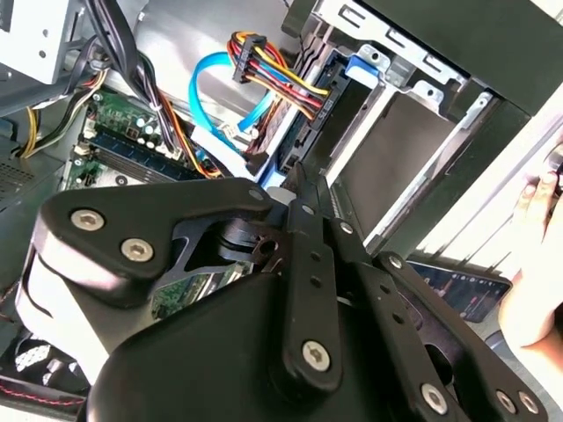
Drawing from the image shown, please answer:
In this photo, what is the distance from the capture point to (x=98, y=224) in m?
0.072

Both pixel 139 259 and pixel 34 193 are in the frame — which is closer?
pixel 139 259

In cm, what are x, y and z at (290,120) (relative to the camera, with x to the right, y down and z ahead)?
(0.6, -5.1, 19.8)

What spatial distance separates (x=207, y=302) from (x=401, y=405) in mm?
43

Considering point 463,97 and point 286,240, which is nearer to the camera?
point 286,240

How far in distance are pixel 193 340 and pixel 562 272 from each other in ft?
1.563

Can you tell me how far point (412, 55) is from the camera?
162mm

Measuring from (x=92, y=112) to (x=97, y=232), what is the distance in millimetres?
300

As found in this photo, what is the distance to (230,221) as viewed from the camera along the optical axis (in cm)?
10.6

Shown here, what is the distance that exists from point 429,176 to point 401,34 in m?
0.076

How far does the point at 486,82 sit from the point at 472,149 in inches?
1.30

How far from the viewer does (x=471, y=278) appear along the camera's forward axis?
1.443ft

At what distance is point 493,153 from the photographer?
0.592 ft

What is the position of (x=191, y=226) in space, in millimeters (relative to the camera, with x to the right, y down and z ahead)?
(-24, 5, 92)

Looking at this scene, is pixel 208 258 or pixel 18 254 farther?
pixel 18 254

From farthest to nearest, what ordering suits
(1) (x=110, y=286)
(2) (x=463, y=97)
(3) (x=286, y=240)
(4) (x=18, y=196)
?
(4) (x=18, y=196), (2) (x=463, y=97), (3) (x=286, y=240), (1) (x=110, y=286)

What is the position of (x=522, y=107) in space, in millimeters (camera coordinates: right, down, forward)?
(119, -50, 169)

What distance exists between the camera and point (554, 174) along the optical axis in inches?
14.17

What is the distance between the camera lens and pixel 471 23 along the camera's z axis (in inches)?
5.96

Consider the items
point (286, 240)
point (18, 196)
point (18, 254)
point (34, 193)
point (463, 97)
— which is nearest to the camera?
point (286, 240)

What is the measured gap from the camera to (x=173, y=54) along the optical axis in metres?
0.315

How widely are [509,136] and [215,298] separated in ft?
0.573

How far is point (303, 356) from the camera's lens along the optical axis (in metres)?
0.062
